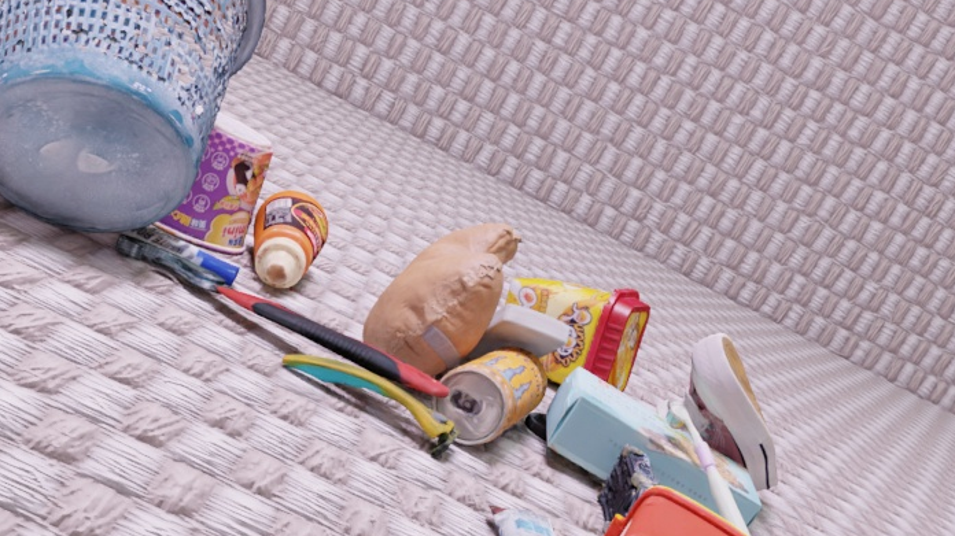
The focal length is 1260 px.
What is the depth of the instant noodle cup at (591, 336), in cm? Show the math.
Opposite edges: (506, 301), (646, 302)
Real size ≈ 13.7 cm
Apparent size = √((646 − 506)² + (302 − 301)²) = 140 px
Depth = focal length × real size / apparent size = 1260 × 13.7 / 140 = 123.3 cm
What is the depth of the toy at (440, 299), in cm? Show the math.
Opposite edges: (501, 223), (424, 373)
Real size ≈ 13.6 cm
Apparent size = √((501 − 424)² + (373 − 223)²) = 169 px
Depth = focal length × real size / apparent size = 1260 × 13.6 / 169 = 101.4 cm
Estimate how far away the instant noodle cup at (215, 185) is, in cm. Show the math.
Opposite edges: (259, 132), (195, 244)
Real size ≈ 11.1 cm
Apparent size = √((259 − 195)² + (244 − 132)²) = 129 px
Depth = focal length × real size / apparent size = 1260 × 11.1 / 129 = 108.4 cm
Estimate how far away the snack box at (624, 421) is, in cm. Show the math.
Opposite edges: (549, 403), (761, 509)
Real size ≈ 18.7 cm
Apparent size = √((761 − 549)² + (509 − 403)²) = 237 px
Depth = focal length × real size / apparent size = 1260 × 18.7 / 237 = 99.4 cm
